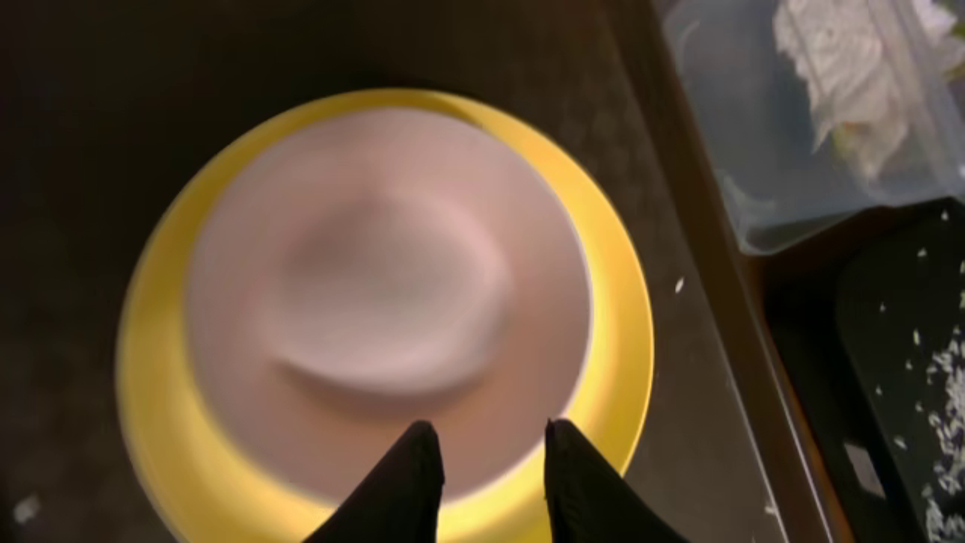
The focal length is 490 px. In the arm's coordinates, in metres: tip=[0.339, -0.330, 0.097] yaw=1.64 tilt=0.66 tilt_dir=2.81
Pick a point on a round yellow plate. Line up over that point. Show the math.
Round yellow plate: at (621, 355)
Going straight down, the gripper lands at: (408, 395)
Error right in the image ≈ 0.085 m
Error up in the image ≈ 0.015 m
Image right, in the arm's axes = (cos(yaw), sin(yaw)) = (cos(1.64), sin(1.64)) = (-0.069, 0.998)
Image up, in the arm's axes = (-sin(yaw), cos(yaw)) = (-0.998, -0.069)
Move = error right × image right + error up × image up = 0.085 × (-0.069, 0.998) + 0.015 × (-0.998, -0.069) = (-0.021, 0.084) m
Goal = tip + move = (0.339, -0.330) + (-0.021, 0.084) = (0.318, -0.246) m
Distance to move = √((-0.021)² + 0.084²) = 0.087 m
Lined up to begin with (within 0.02 m)? 0.087 ≥ 0.02, so no
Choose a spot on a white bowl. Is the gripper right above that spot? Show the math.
White bowl: at (379, 303)
Going straight down, the gripper lands at: (408, 395)
Error right in the image ≈ -0.013 m
Error up in the image ≈ 0.035 m
Image right, in the arm's axes = (cos(yaw), sin(yaw)) = (cos(1.64), sin(1.64)) = (-0.069, 0.998)
Image up, in the arm's axes = (-sin(yaw), cos(yaw)) = (-0.998, -0.069)
Move = error right × image right + error up × image up = -0.013 × (-0.069, 0.998) + 0.035 × (-0.998, -0.069) = (-0.034, -0.015) m
Goal = tip + move = (0.339, -0.330) + (-0.034, -0.015) = (0.305, -0.345) m
Distance to move = √((-0.034)² + (-0.015)²) = 0.037 m
Lined up (within 0.02 m)? 0.037 ≥ 0.02, so no
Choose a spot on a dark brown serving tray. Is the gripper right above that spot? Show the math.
Dark brown serving tray: at (137, 91)
Going straight down, the gripper lands at: (408, 395)
Error right in the image ≈ -0.103 m
Error up in the image ≈ 0.110 m
Image right, in the arm's axes = (cos(yaw), sin(yaw)) = (cos(1.64), sin(1.64)) = (-0.069, 0.998)
Image up, in the arm's axes = (-sin(yaw), cos(yaw)) = (-0.998, -0.069)
Move = error right × image right + error up × image up = -0.103 × (-0.069, 0.998) + 0.110 × (-0.998, -0.069) = (-0.103, -0.110) m
Goal = tip + move = (0.339, -0.330) + (-0.103, -0.110) = (0.236, -0.440) m
Distance to move = √((-0.103)² + (-0.110)²) = 0.151 m
Lined up (within 0.02 m)? 0.151 ≥ 0.02, so no
